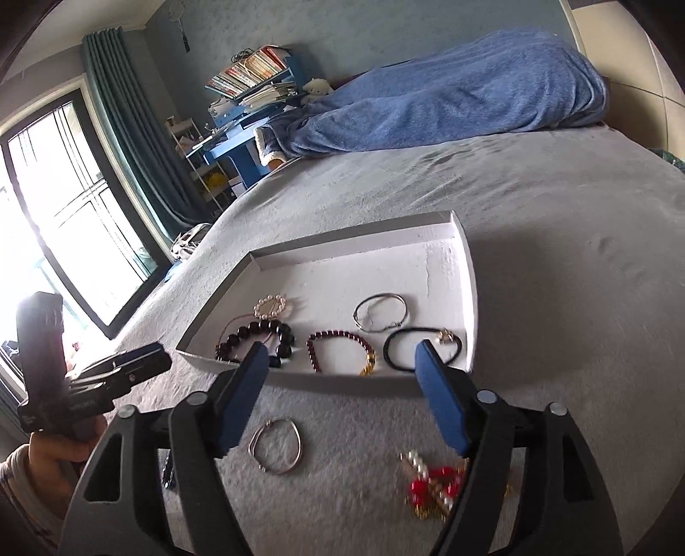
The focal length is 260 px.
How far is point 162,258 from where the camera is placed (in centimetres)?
184.6

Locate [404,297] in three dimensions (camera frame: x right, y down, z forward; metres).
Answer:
(0.060, 0.016, 0.238)

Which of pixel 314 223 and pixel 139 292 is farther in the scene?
pixel 139 292

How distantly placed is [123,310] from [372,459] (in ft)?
7.21

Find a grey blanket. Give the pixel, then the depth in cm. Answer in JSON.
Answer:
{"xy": [557, 240], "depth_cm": 21.2}

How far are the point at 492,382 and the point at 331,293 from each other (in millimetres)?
187

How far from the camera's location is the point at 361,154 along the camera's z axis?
2.712 feet

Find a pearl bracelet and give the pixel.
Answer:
[270, 306]

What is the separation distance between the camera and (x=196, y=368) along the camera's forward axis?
27.0cm

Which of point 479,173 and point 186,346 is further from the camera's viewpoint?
point 479,173

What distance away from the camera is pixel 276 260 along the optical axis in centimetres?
37.3

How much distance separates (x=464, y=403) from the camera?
0.229 feet

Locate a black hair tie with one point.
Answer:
(387,348)

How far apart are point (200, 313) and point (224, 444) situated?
27.0 centimetres

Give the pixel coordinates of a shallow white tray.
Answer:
[464, 274]

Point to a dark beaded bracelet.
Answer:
(257, 338)

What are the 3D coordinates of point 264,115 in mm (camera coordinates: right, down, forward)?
(-414, -918, 1218)

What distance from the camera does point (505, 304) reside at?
0.19m

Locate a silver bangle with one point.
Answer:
(380, 317)

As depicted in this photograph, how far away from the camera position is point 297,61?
1.28m

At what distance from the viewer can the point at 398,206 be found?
40.3cm

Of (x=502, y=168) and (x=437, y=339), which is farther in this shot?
(x=502, y=168)

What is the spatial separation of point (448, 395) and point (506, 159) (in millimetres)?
541
